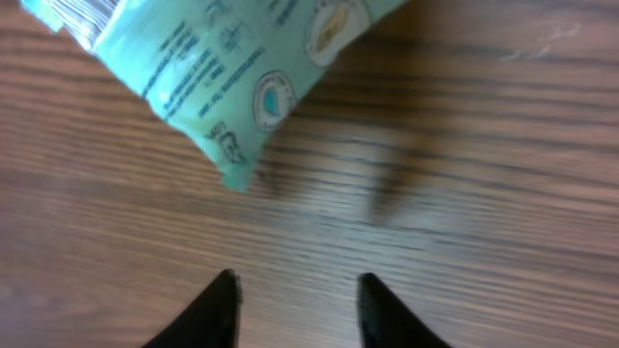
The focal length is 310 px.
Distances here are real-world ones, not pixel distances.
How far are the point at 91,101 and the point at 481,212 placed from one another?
13.9cm

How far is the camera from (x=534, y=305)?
11.3cm

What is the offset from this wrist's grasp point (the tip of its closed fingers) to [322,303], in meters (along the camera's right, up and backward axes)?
(0.007, -0.022, -0.042)

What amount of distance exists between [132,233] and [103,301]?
0.068 metres

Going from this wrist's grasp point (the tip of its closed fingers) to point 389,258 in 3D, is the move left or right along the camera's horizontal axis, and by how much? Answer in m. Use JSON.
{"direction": "right", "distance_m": 0.031}

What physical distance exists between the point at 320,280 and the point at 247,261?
0.032m

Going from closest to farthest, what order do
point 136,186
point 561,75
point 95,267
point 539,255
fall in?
point 561,75 < point 539,255 < point 136,186 < point 95,267

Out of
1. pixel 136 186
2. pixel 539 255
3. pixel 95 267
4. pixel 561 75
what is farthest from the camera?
pixel 95 267

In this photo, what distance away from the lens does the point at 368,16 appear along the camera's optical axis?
7.6cm

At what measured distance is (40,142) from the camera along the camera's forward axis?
12.7cm

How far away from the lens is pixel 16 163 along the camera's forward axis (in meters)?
0.136

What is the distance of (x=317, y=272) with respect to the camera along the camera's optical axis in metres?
0.128

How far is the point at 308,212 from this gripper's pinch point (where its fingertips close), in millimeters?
28

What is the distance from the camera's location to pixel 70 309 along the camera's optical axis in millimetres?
191

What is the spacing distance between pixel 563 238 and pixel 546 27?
2.57 inches

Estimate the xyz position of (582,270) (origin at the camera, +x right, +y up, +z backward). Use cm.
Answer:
(9.0, -3.2, -10.2)

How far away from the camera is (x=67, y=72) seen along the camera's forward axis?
10.8 cm

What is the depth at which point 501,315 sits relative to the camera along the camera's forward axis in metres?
0.119

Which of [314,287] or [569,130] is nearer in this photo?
[569,130]

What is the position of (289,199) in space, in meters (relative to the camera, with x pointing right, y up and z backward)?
(-0.006, -0.010, -0.114)

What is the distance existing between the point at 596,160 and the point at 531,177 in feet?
0.051

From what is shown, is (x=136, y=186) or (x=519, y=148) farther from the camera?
(x=136, y=186)

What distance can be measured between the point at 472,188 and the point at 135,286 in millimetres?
164

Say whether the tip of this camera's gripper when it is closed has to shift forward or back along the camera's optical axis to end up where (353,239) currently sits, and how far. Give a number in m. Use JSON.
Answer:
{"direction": "forward", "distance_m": 0.022}

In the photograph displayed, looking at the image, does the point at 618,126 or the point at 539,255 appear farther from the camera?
the point at 539,255

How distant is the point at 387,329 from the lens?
0.064m

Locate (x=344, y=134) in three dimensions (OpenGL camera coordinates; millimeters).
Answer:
(12, 12, -97)
